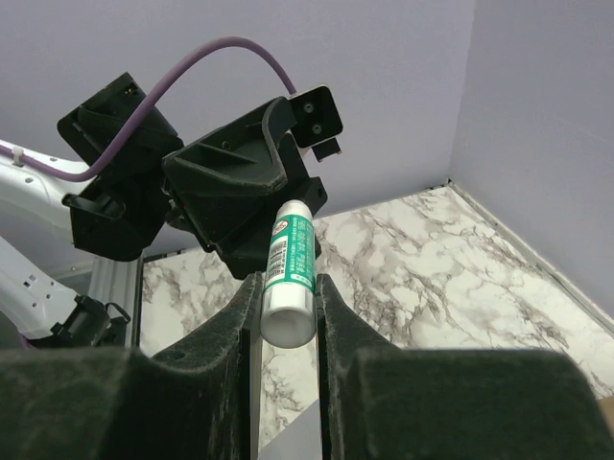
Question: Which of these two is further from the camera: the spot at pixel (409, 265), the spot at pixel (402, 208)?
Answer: spot at pixel (402, 208)

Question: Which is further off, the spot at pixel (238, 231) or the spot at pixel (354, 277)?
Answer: spot at pixel (354, 277)

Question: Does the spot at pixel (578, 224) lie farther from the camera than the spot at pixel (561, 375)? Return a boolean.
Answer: true

